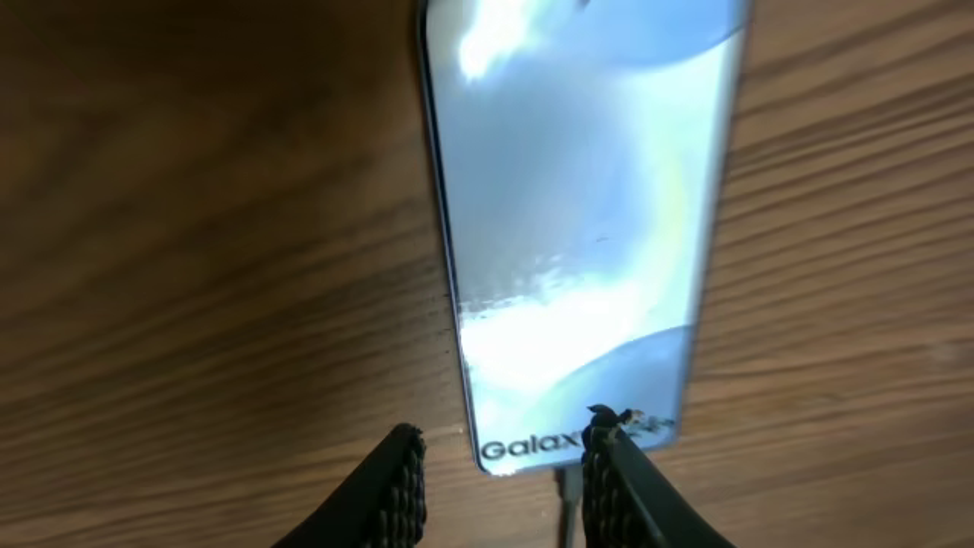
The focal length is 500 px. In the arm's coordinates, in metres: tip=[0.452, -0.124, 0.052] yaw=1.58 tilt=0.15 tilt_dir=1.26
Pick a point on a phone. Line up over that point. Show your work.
Phone: at (580, 86)
Spot straight below the gripper: (458, 301)
Error right in the image ≈ 0.030 m
Error up in the image ≈ 0.058 m
Image right, in the arm's axes = (cos(yaw), sin(yaw)) = (cos(1.58), sin(1.58)) = (-0.009, 1.000)
Image up, in the arm's axes = (-sin(yaw), cos(yaw)) = (-1.000, -0.009)
Move = error right × image right + error up × image up = 0.030 × (-0.009, 1.000) + 0.058 × (-1.000, -0.009) = (-0.058, 0.029) m
Goal = tip + move = (0.452, -0.124) + (-0.058, 0.029) = (0.394, -0.095) m
Length of the move = √((-0.058)² + 0.029²) = 0.065 m
Lined up before moving (within 0.02 m)? 0.065 ≥ 0.02, so no
